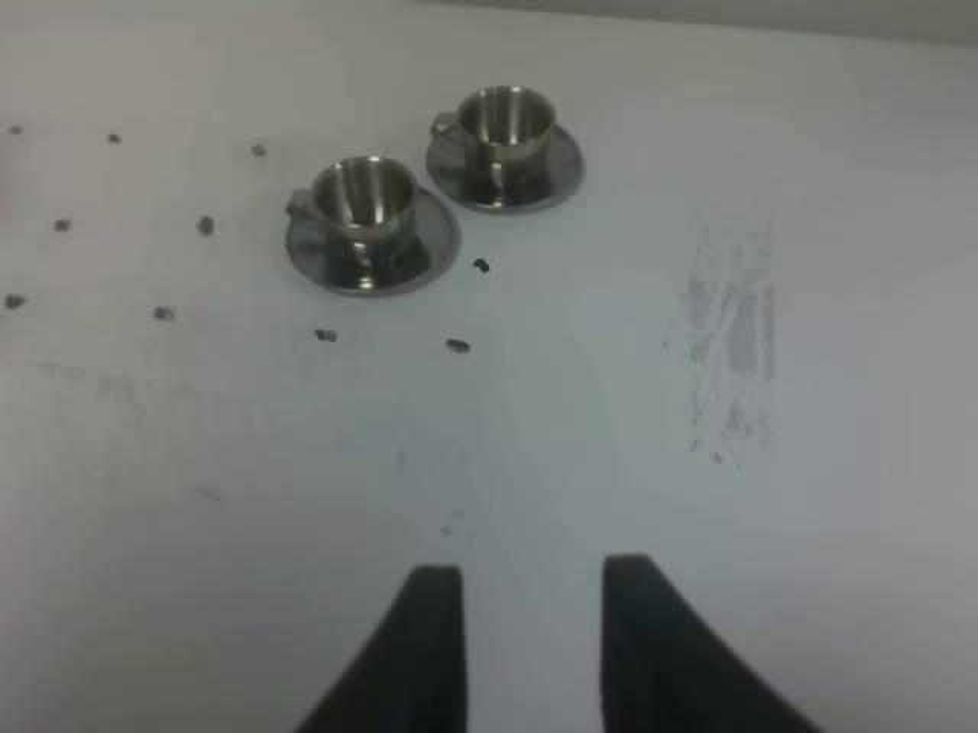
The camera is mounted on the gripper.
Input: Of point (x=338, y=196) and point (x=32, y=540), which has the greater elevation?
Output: Point (x=338, y=196) is higher.
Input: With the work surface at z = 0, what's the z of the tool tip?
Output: The tips are 248 mm up.
